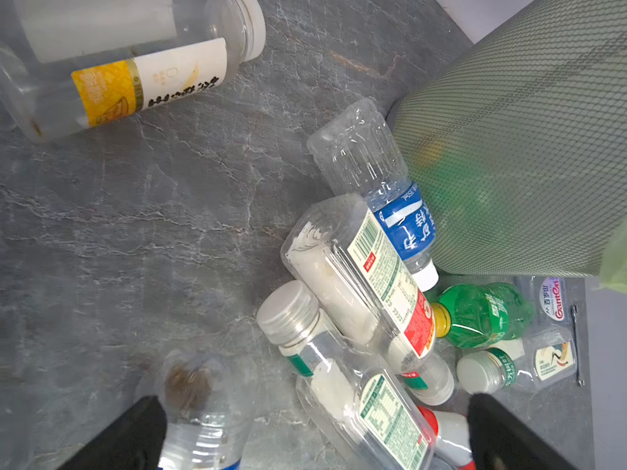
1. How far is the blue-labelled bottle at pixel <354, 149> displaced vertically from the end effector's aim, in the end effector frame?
It's 0.040 m up.
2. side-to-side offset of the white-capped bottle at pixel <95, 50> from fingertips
About 0.098 m to the left, I think.
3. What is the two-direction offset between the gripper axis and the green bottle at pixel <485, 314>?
Shift 0.174 m to the right and 0.110 m down.
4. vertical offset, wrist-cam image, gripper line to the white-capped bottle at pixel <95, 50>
Roughly 0.097 m up.
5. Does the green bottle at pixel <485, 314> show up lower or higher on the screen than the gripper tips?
In the image, the green bottle at pixel <485, 314> appears higher than the gripper tips.
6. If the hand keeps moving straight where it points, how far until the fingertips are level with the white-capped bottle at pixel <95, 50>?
Roughly 0.102 m.
